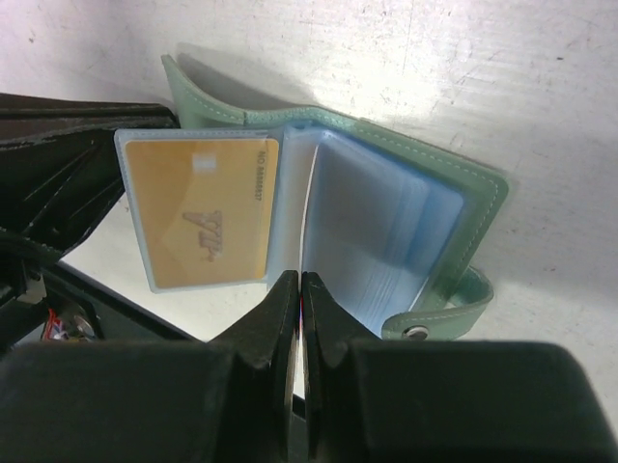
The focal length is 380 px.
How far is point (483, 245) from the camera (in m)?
0.142
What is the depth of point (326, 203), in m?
0.162
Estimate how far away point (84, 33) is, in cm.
18.7
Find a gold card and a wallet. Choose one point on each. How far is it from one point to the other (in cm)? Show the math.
Gold card: at (203, 192), depth ≈ 15.6 cm
Wallet: at (377, 209), depth ≈ 15.2 cm
Gap in the image plane ≈ 7.1 cm
Depth gap = 15.6 - 15.2 = 0.4 cm
Straight-line distance = √(gap in the image plane² + depth gap²) = √(7.1² + 0.4²) = 7.1 cm
